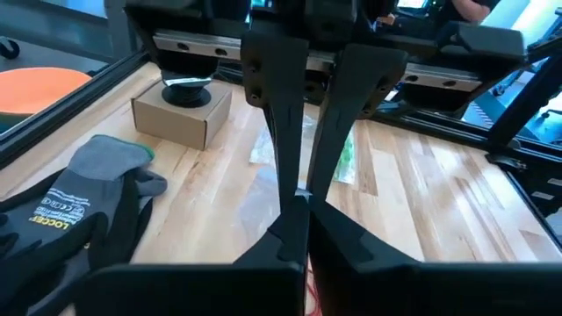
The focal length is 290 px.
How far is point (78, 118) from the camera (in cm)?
39.6
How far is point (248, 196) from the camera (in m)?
0.360
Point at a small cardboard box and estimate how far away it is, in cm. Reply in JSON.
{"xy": [188, 126], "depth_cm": 38.3}
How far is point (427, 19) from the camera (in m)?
2.063
